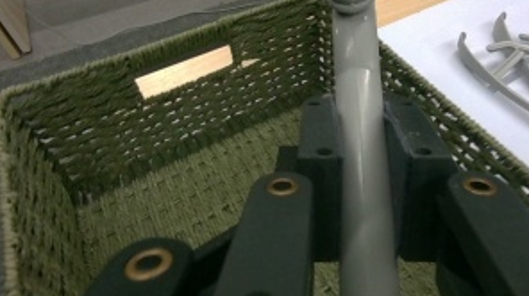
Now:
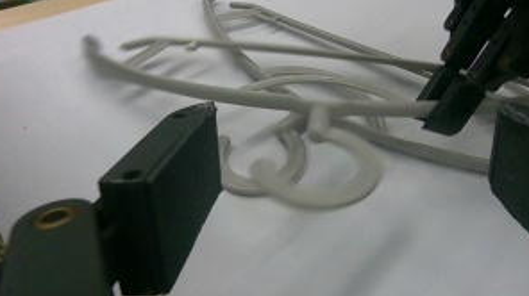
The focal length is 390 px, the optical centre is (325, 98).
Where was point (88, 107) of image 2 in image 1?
hidden
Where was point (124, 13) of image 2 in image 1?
[429, 34]
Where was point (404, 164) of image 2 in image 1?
out of view
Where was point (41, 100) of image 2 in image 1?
hidden
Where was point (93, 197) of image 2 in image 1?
hidden
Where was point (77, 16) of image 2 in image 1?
[395, 35]
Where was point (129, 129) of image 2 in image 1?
hidden
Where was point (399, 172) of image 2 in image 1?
out of view
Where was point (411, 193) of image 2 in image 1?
out of view
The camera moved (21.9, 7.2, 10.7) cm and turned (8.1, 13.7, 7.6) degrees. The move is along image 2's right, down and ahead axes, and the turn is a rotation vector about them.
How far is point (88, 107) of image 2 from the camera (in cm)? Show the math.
In image 1: hidden, so can't triangulate
Depth: about 29.3 cm
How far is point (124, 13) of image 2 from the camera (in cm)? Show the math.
In image 1: (429, 34)
Lens distortion: small
Without the rotation = (429, 34) rotated by (-8.1, -13.7, -7.6) degrees = (327, 84)
Disparity in x = 327 - 124 = 203 px
Pixels from centre = 327 - 325 = 2 px
Depth = (focal length * move right - pixels from centre * move ahead) / disparity = (390 * 21.9 - 2 * 10.7) / 203 = (8541 - 21.4) / 203 = 8519.6 / 203 = 42.0 cm
